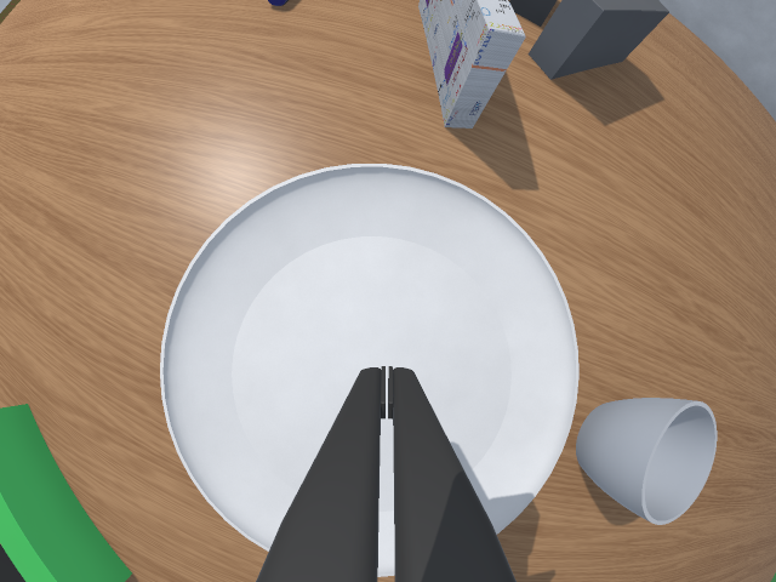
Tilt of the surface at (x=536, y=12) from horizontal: 90°
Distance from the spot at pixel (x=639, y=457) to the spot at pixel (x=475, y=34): 9.8 inches
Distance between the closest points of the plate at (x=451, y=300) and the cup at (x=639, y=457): 0.8 inches
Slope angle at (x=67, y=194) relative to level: 0°
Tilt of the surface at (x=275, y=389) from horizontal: 0°
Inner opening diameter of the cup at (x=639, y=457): 2.9 inches
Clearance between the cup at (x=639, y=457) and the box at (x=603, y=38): 10.6 inches
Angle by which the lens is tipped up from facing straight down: 9°
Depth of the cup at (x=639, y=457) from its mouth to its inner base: 3.0 inches
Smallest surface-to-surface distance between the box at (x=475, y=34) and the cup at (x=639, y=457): 8.6 inches
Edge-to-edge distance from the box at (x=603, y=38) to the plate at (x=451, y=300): 6.5 inches
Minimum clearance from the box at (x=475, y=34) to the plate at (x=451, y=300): 2.1 inches
